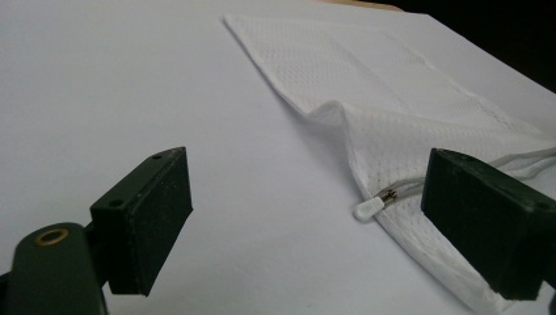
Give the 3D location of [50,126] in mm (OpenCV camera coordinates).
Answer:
(-146, -20, 181)

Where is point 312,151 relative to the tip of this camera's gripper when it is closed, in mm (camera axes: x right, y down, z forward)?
(18, -12, 113)

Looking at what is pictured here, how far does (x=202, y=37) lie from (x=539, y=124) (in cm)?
45.0

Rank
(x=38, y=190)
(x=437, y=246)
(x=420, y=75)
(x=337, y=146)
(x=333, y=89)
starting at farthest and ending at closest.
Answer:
(x=420, y=75) > (x=333, y=89) > (x=337, y=146) > (x=437, y=246) > (x=38, y=190)

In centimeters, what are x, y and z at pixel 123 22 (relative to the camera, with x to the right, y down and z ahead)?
(-15.5, -13.6, 28.4)

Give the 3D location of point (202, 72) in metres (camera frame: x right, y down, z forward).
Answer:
(-0.069, -0.078, 0.261)

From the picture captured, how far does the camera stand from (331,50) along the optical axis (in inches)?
14.25

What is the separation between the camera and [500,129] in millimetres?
341

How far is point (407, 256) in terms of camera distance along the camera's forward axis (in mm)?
182

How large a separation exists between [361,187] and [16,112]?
235mm

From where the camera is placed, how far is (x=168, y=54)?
0.873 feet

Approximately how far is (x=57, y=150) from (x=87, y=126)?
25 mm

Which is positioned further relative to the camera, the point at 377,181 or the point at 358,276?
the point at 377,181

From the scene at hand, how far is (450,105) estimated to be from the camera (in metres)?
0.345

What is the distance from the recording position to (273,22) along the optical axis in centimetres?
37.2

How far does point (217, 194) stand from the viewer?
7.01 inches

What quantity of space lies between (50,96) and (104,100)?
33mm

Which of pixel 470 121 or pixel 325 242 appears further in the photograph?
pixel 470 121

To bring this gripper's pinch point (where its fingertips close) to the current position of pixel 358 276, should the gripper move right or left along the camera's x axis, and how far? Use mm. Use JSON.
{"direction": "right", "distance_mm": 37}

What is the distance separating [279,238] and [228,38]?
0.238 metres

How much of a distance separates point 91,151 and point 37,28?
15.7 centimetres

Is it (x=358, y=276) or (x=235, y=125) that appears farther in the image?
(x=235, y=125)

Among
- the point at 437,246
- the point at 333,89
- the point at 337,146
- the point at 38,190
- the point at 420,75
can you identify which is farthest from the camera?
the point at 420,75

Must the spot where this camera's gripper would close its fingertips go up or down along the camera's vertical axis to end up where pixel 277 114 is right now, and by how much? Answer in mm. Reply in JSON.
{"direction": "up", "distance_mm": 44}

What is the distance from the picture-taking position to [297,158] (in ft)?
0.712

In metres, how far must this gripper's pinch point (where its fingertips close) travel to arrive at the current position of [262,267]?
0.069

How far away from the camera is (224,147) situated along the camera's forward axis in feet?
0.675
